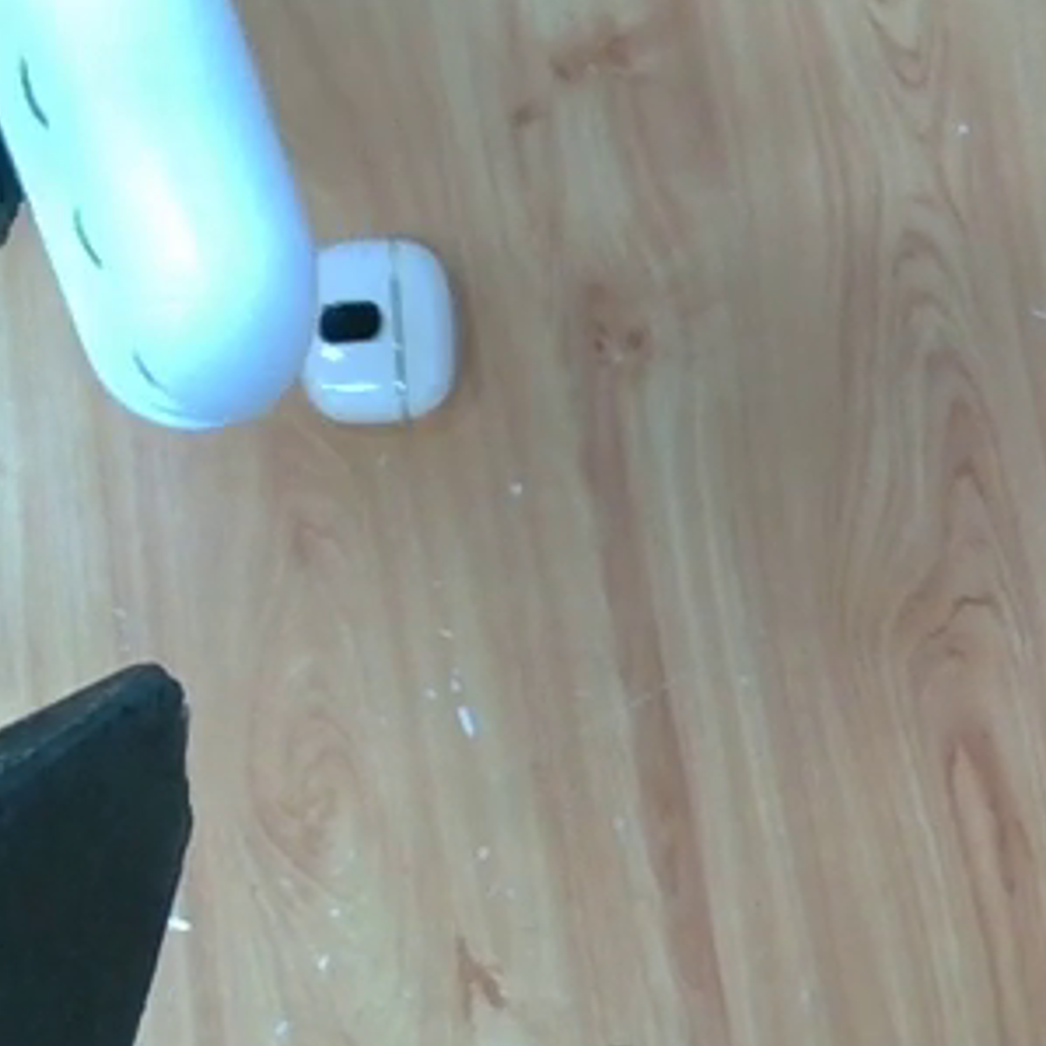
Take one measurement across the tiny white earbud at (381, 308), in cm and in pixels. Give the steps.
Actual size ≈ 5.3 cm
Edge pixels: (381, 239), (381, 421)
Apparent size = 421 - 239 = 182 px
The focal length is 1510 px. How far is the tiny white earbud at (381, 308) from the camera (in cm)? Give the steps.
Depth = focal length × actual size / apparent size = 1510 × 5.3 / 182 = 44.0 cm
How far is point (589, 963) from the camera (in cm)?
43.9
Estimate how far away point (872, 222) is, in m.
0.48
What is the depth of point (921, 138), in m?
0.48
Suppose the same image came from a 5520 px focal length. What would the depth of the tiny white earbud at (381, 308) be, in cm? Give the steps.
Depth = focal length × actual size / apparent size = 5520 × 5.3 / 182 = 160.7 cm
